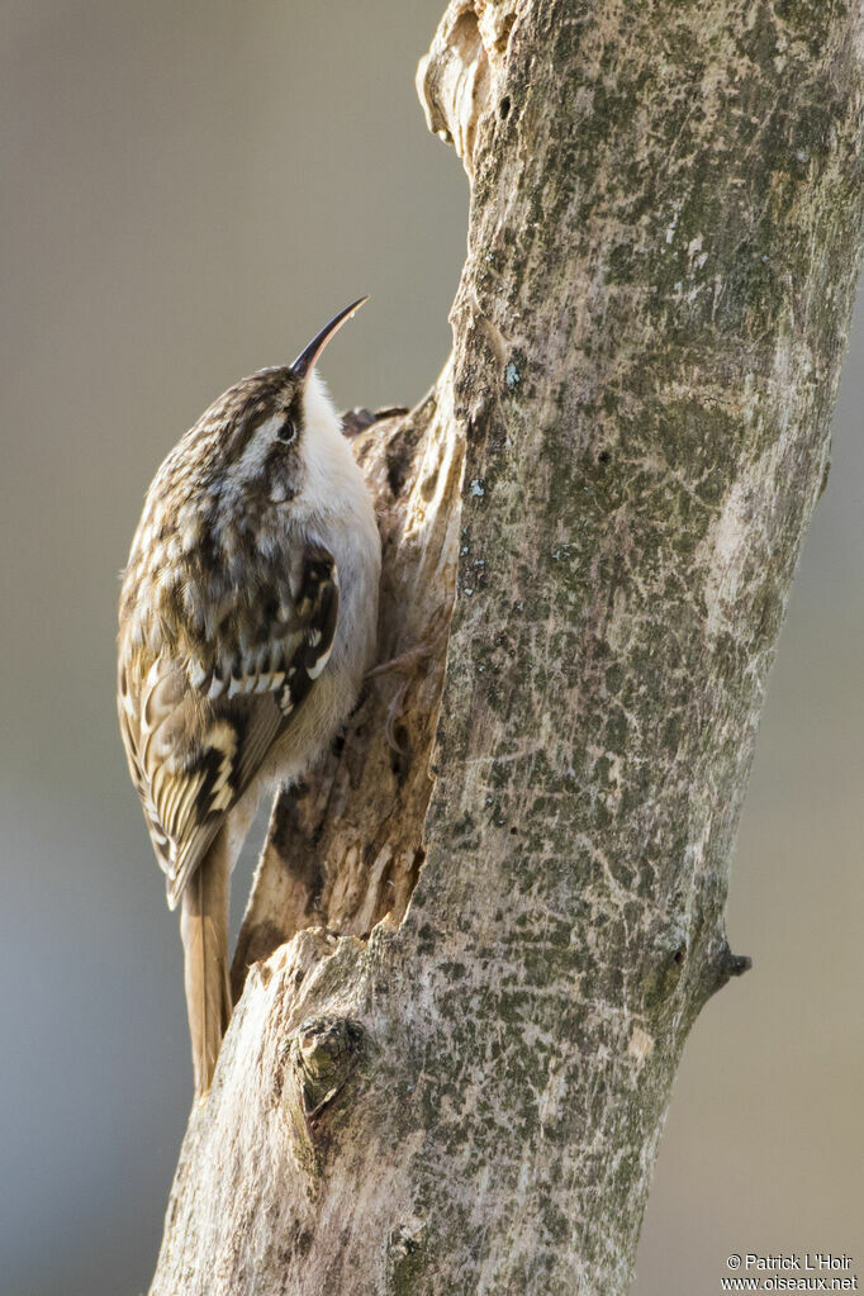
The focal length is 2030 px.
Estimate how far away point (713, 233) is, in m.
0.222
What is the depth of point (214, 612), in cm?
30.0
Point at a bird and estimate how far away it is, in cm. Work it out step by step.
Location: (240, 640)
Edge pixels: (200, 1093), (343, 311)
Size in the image = √((343 - 200)² + (1093 - 311)²) = 795 px
Real size ≈ 11.8 cm
Distance from the camera = focal length · real size / size in the image = 2030 · 11.8 / 795 = 30.1 cm
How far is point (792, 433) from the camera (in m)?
0.225
